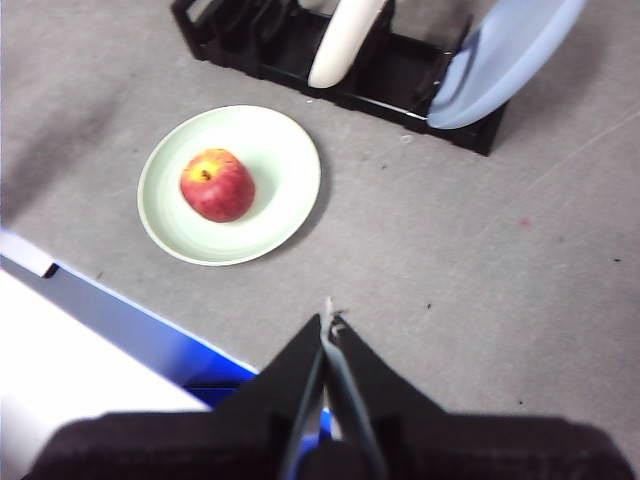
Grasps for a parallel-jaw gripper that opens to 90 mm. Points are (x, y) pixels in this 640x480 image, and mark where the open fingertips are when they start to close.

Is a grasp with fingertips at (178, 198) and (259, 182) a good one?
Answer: Yes

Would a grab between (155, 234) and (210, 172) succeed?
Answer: No

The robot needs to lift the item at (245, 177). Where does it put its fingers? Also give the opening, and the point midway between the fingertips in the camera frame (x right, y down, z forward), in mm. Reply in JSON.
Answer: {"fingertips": [[180, 211], [256, 166]], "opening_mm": 90, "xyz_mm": [-114, -52, 470]}

